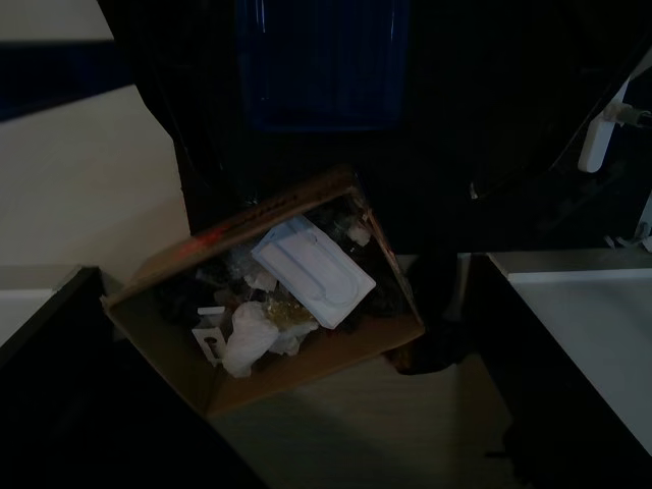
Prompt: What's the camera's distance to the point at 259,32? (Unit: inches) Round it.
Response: 22in.

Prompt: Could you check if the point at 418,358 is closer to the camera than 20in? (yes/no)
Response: No.

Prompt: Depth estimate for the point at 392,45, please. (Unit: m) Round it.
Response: 0.59m.

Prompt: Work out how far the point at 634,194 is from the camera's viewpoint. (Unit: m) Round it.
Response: 0.71m.

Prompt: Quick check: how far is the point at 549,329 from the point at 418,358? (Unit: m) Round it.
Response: 0.26m.

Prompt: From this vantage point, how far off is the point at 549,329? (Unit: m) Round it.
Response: 0.57m.

